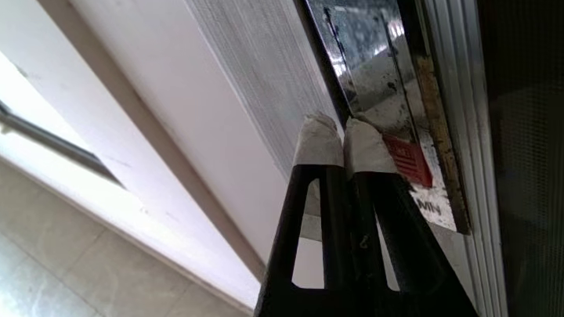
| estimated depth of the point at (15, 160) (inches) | 102 |
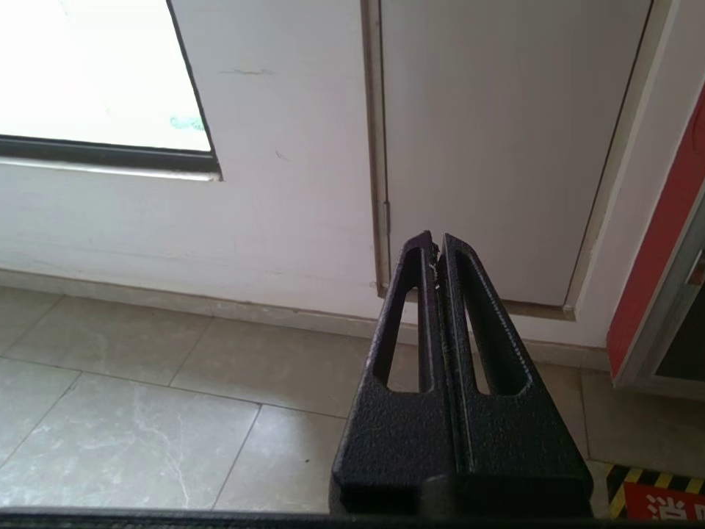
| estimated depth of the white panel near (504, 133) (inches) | 40 |
